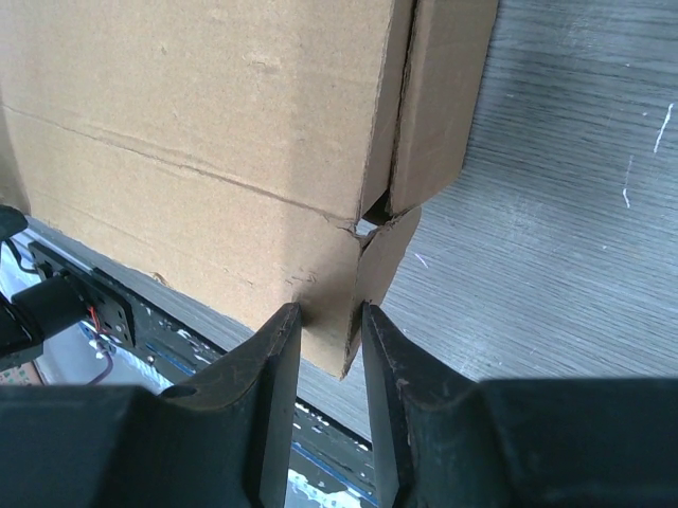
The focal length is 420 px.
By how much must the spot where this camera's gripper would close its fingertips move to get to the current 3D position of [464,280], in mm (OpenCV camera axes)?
(70, -6, 64)

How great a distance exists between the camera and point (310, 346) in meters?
0.149

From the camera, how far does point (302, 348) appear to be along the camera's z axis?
15.2 cm

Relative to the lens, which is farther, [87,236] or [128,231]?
[87,236]

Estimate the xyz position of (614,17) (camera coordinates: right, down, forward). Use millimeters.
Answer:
(94, -81, 138)

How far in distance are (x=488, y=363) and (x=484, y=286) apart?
0.049 metres

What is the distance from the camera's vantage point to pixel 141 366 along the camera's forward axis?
516 mm

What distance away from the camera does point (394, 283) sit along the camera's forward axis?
240 millimetres

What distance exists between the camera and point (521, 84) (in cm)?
16.1

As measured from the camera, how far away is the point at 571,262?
0.592ft

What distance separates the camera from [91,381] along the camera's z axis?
0.652 m

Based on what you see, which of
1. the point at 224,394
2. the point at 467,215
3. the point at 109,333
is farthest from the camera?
the point at 109,333

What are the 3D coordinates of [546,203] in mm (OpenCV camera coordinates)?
(90, -23, 175)

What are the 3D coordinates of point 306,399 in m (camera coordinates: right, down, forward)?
(-0.022, 0.117, 0.347)

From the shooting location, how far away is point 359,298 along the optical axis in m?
0.136

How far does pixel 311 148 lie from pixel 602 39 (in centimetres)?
11.1

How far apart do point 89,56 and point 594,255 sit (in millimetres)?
218

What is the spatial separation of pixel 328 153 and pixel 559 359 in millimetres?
164

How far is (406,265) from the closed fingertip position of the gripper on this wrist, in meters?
0.092

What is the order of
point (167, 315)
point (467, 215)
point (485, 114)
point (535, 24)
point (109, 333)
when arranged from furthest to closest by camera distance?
1. point (109, 333)
2. point (167, 315)
3. point (467, 215)
4. point (485, 114)
5. point (535, 24)

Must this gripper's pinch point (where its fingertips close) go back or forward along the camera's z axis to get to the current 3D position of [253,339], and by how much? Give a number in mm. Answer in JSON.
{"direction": "back", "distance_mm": 43}

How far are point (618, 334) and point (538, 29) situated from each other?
0.435 ft

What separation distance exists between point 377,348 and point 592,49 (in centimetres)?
13.2

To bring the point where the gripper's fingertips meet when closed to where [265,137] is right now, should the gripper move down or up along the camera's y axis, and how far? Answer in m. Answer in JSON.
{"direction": "up", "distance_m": 0.054}

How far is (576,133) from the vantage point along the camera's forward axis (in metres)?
0.158

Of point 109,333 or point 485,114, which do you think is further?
point 109,333

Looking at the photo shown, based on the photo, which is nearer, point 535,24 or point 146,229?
point 535,24
